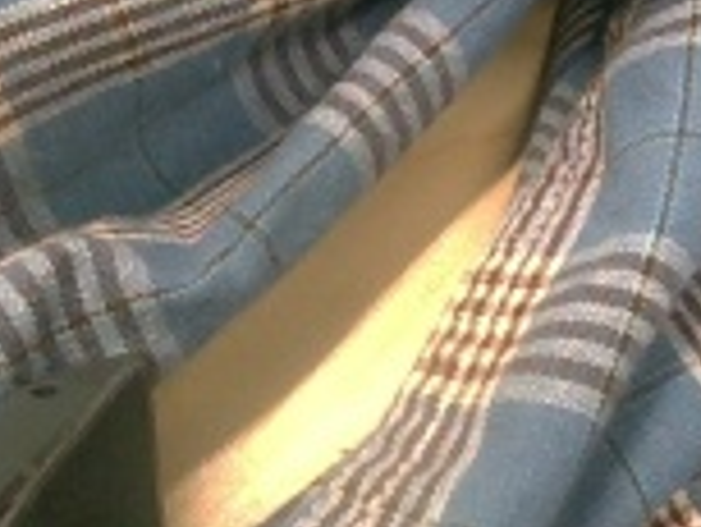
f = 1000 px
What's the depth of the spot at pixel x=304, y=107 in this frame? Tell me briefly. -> Estimated at 12.2 centimetres.
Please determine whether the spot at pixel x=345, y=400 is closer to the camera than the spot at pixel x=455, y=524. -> no
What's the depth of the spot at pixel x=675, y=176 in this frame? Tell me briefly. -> About 9.7 centimetres.
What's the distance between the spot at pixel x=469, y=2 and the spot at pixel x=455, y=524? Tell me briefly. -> Best guess: 6.0 centimetres.
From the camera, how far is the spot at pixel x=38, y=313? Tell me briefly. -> Roughly 9.4 centimetres from the viewpoint.
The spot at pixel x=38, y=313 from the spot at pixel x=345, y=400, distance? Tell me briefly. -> Just about 3.5 centimetres.
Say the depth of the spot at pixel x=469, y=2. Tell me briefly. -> 11.7 centimetres or so.
